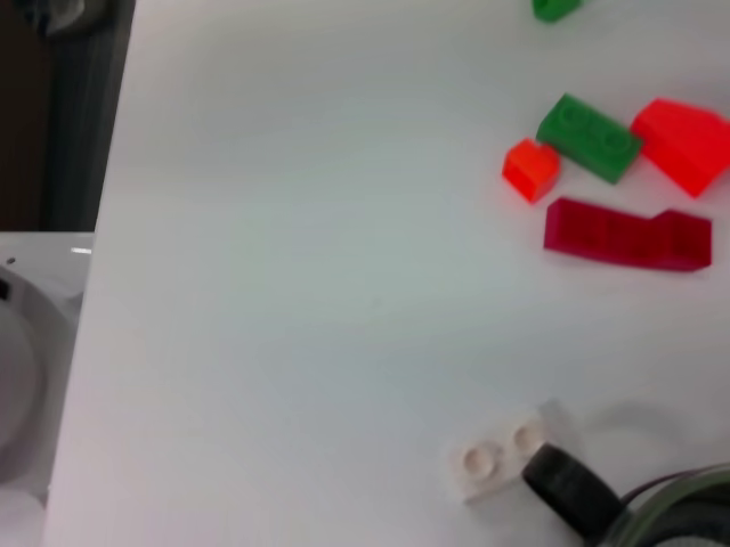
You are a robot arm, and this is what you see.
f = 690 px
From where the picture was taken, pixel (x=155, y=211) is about 0.247 m away.
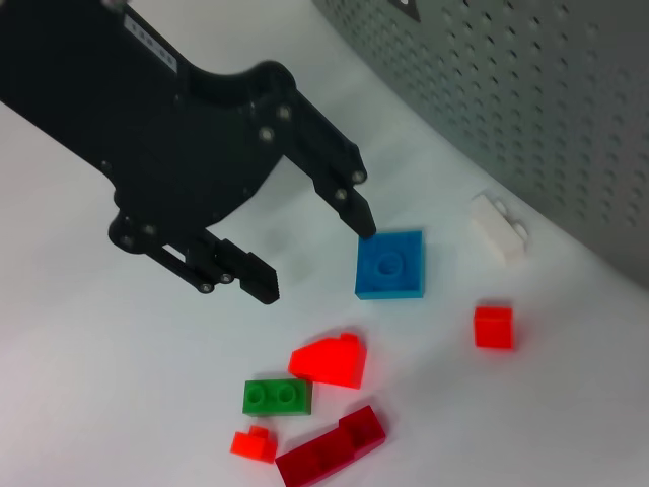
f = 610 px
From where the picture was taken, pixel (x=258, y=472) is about 0.288 m away.
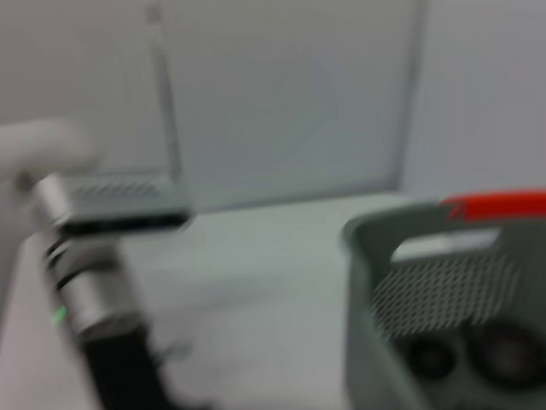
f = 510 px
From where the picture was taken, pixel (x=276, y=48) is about 0.698 m away.
